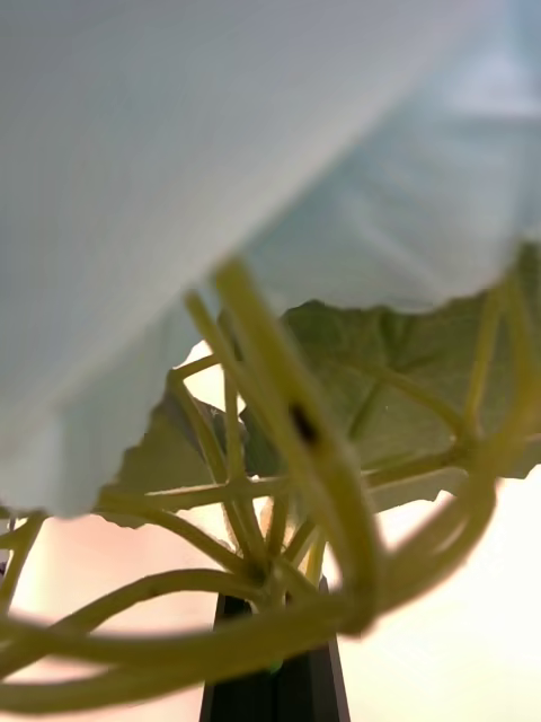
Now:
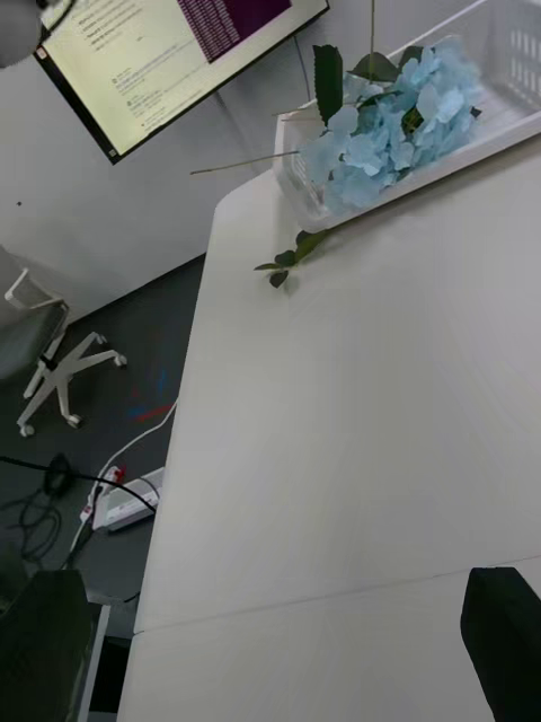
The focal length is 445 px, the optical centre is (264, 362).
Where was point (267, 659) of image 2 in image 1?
out of view
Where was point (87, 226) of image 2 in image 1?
out of view
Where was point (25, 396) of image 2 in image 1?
out of view
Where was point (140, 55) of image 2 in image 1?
out of view
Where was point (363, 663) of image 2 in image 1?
out of view
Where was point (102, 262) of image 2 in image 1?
out of view
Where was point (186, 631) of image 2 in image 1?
out of view
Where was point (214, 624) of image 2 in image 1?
out of view
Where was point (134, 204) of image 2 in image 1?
out of view
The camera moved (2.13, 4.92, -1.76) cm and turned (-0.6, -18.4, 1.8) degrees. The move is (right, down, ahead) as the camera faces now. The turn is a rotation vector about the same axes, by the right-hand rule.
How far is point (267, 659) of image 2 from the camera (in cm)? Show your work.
Same point in image 1: out of view, so can't triangulate
Estimated depth ≈ 31.2 cm
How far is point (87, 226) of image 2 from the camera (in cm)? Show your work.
Same point in image 1: out of view, so can't triangulate
Estimated depth ≈ 262.5 cm
